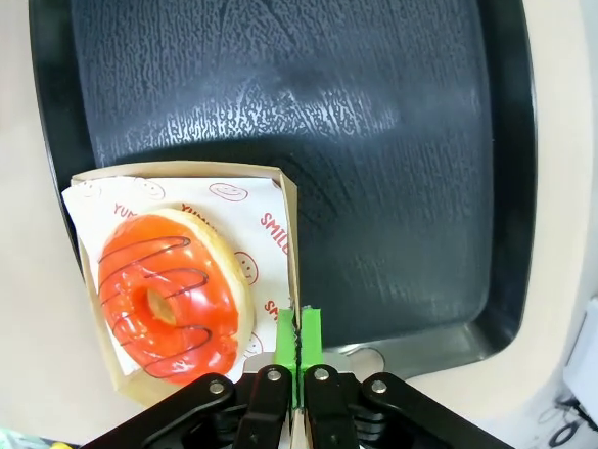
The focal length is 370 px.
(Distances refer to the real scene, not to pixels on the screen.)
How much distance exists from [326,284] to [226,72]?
0.469 ft

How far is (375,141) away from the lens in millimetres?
207

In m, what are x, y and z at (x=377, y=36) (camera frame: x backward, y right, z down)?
(-0.188, 0.045, -0.106)

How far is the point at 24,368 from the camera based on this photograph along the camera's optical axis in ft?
0.889

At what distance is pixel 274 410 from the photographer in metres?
0.087

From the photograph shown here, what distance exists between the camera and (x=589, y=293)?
1265 mm

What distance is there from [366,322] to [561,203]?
0.561ft

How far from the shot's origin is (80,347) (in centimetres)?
26.0

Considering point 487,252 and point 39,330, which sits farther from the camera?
point 39,330

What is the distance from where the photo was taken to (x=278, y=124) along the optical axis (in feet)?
0.665

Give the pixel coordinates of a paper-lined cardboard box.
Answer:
[283, 205]

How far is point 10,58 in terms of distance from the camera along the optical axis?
0.608ft

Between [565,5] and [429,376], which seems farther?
[429,376]

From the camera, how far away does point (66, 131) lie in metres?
0.190

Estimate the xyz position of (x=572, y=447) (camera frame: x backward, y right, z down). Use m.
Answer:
(-1.701, 1.906, 1.518)

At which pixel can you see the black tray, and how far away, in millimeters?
(372, 111), 202 millimeters

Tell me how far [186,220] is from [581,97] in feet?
0.891

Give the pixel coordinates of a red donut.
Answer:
(167, 297)

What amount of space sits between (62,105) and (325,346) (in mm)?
235

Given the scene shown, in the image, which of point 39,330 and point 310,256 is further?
point 39,330
